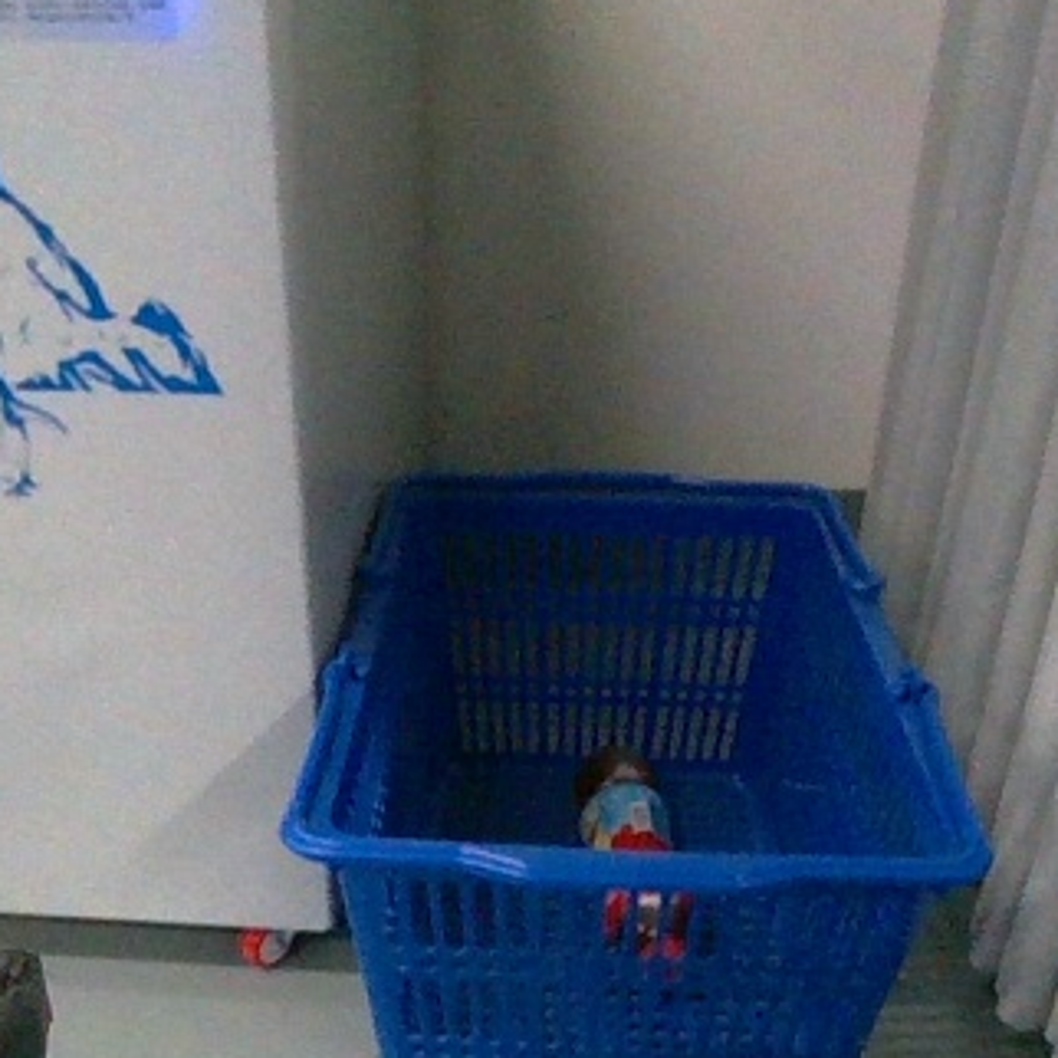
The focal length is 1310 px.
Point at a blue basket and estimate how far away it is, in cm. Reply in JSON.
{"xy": [694, 625], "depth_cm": 99.8}
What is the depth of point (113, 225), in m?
0.642
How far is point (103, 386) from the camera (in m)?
0.682
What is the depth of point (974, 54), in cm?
82.6
